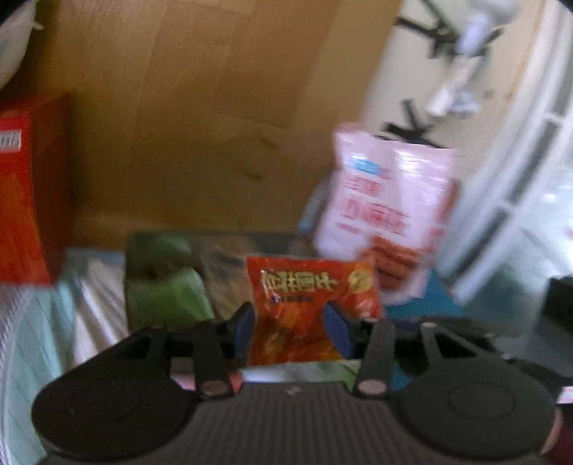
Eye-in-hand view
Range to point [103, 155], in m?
Around 0.241 metres.
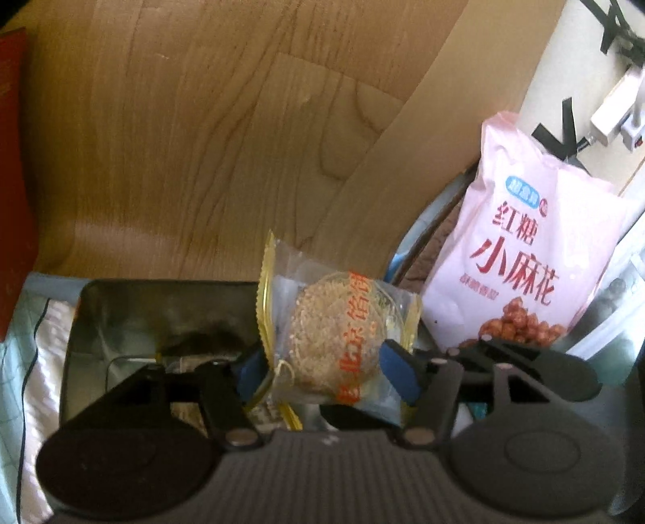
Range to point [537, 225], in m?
Around 0.191 metres.
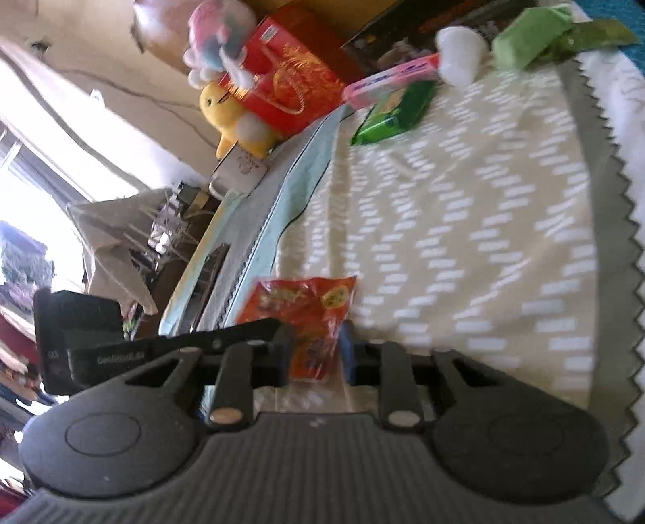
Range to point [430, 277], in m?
Around 0.143 metres.
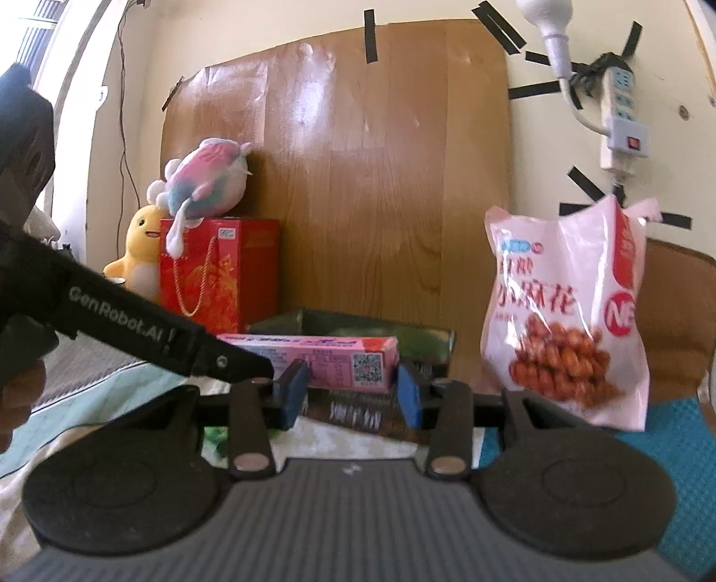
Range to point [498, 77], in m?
Around 0.367 metres.
